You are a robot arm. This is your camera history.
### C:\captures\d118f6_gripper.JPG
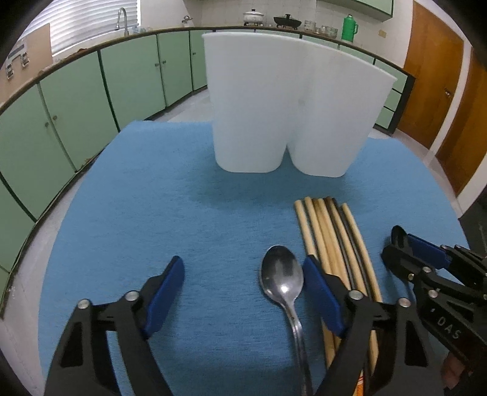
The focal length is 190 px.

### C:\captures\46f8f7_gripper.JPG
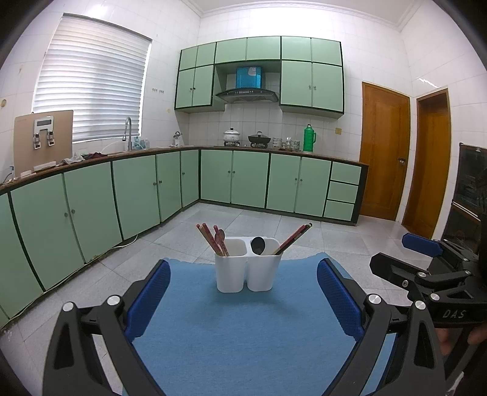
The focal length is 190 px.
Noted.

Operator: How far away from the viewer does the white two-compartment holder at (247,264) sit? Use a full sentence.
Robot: In camera coordinates, the white two-compartment holder at (247,264) has a depth of 15.5 in.
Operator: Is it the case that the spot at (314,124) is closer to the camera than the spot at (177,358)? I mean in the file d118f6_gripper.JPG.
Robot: No
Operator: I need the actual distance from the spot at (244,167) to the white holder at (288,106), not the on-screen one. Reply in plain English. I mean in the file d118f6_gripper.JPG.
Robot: Straight-line distance, the spot at (244,167) to the white holder at (288,106): 2.8 in.
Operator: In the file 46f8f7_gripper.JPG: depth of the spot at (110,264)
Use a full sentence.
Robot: The range from the camera to the spot at (110,264) is 43.6 in.
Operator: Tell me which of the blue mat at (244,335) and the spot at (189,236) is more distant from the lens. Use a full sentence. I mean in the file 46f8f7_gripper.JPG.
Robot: Of the blue mat at (244,335) and the spot at (189,236), the one farther from the camera is the spot at (189,236).
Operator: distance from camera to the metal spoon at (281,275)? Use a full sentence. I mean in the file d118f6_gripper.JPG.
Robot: The metal spoon at (281,275) lies at roughly 4.3 in from the camera.
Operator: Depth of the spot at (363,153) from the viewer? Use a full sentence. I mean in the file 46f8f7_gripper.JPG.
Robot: The spot at (363,153) sits 86.0 in from the camera.
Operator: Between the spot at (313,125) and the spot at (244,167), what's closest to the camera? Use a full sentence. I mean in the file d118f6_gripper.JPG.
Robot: In the depth comparison of the spot at (313,125) and the spot at (244,167), the closer one is the spot at (313,125).
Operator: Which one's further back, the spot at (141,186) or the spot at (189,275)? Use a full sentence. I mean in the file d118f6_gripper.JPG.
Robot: Between the spot at (141,186) and the spot at (189,275), the object deeper in the scene is the spot at (141,186).
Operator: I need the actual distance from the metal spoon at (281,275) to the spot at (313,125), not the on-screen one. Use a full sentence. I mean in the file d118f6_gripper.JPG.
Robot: The spot at (313,125) lies at a distance from the metal spoon at (281,275) of about 4.7 in.
